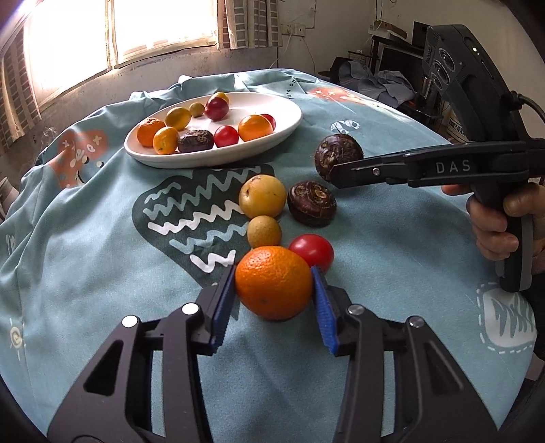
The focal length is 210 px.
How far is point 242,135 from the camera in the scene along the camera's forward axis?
21.9 cm

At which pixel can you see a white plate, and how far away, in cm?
(282, 131), 20.7 cm

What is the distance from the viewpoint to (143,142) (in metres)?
0.24

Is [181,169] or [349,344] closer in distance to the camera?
[349,344]

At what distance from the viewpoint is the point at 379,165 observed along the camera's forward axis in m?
0.12

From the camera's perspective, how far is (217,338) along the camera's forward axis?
6.7 cm

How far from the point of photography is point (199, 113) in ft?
1.06

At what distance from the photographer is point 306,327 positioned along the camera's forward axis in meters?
0.11

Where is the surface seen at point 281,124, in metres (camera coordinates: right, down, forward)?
(0.013, -0.132, 0.279)

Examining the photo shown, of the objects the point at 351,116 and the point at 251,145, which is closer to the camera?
the point at 251,145

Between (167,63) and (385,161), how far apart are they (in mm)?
1113

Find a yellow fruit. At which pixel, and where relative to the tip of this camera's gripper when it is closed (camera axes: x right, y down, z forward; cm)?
[262,196], offset (-0.7, -5.0, 2.4)

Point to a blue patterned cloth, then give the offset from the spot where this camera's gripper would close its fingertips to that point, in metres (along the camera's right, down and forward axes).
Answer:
(102, 238), offset (-0.156, -0.014, 0.013)

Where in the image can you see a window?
(119, 30)

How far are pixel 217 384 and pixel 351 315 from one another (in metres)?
0.09

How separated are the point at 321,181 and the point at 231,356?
0.544 ft

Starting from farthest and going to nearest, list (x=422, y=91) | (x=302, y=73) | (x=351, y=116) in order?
1. (x=422, y=91)
2. (x=302, y=73)
3. (x=351, y=116)

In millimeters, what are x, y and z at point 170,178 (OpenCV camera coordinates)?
(-105, -39, 196)

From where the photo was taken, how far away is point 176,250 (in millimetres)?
150

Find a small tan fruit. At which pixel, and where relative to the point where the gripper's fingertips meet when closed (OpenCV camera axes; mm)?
(264, 232), offset (-5, -24, 12)

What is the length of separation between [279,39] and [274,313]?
117.1 cm

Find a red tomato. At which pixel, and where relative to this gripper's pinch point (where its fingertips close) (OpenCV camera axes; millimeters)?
(312,250), offset (26, -13, 0)

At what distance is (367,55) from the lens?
3.593 ft
